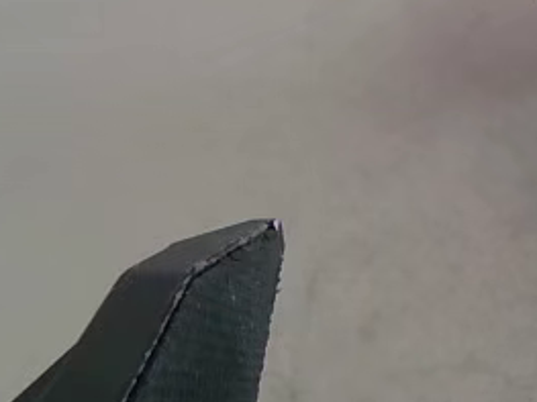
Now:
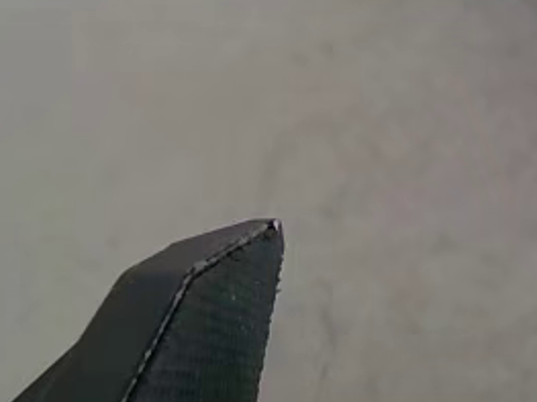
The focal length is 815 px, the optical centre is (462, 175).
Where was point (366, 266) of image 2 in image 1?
[399, 385]
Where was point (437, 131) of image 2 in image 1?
[464, 258]
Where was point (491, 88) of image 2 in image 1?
[513, 218]
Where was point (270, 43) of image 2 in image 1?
[312, 166]
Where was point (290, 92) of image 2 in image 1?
[330, 214]
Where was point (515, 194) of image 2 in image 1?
[535, 322]
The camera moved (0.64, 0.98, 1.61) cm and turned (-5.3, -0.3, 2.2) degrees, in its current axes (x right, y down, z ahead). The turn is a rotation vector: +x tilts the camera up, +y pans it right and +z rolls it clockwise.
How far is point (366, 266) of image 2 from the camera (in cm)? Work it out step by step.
In image 1: (399, 385)
Lens distortion: small
Without the rotation = (399, 385) rotated by (5.3, 0.3, -2.2) degrees = (411, 308)
Parallax in x = 411 - 366 = 45 px
Pixels from centre = 411 - 462 = -51 px
Depth = (focal length * move right - pixels from centre * move ahead) / parallax = (815 * 0.64 - (-51) * 1.61) / 45 = (521.6 - (-82.11)) / 45 = 603.71 / 45 = 13.4 cm
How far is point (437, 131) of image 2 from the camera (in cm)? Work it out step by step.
In image 1: (464, 258)
Lens distortion: small
Without the rotation = (464, 258) rotated by (5.3, 0.3, -2.2) degrees = (470, 182)
Parallax in y = 182 - 131 = 51 px
Pixels from centre = 182 - 175 = 7 px
Depth = (focal length * move down - pixels from centre * move ahead) / parallax = (815 * 0.98 - 7 * 1.61) / 51 = (798.7 - 11.27) / 51 = 787.43 / 51 = 15.4 cm
